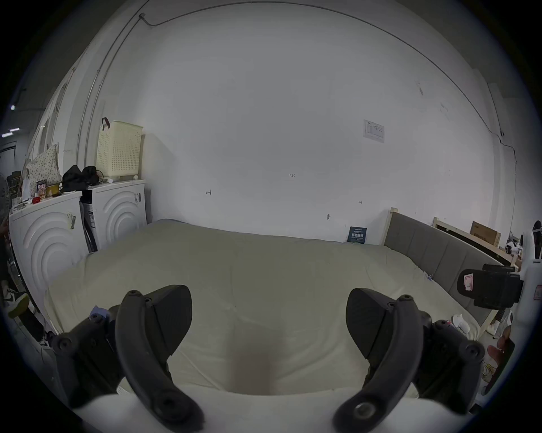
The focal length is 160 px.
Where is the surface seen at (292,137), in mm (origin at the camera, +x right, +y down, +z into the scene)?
(161, -599, 1098)

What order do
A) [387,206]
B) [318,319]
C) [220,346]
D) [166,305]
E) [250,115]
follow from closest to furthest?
[166,305] → [220,346] → [318,319] → [250,115] → [387,206]

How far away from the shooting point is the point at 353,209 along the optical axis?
1223 mm

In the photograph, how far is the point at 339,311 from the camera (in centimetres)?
48.7

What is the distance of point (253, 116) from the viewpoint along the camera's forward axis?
106.0 cm

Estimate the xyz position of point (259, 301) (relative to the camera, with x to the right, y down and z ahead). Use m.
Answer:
(-0.043, 0.303, 0.521)

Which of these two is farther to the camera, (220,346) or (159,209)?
(159,209)

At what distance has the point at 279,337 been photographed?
1.249 feet

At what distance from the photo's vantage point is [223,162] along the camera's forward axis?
1.155 meters

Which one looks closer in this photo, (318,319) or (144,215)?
(318,319)

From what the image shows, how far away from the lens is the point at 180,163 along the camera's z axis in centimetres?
115.8

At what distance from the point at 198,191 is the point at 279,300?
1.058 m

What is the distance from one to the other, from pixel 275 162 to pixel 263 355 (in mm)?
1134

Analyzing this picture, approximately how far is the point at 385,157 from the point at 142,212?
2.156 meters

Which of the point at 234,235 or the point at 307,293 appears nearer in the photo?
the point at 307,293

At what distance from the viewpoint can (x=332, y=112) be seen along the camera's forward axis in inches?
40.66

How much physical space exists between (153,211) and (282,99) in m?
1.503

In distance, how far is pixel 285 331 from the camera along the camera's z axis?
40.6cm

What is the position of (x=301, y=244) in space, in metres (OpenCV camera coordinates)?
(0.213, 0.193, 1.093)

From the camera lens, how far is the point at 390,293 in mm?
560

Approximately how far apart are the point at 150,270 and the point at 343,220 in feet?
4.417

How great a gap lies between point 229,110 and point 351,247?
1.421 meters

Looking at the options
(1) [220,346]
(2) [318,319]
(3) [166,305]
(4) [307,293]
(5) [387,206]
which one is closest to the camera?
(3) [166,305]
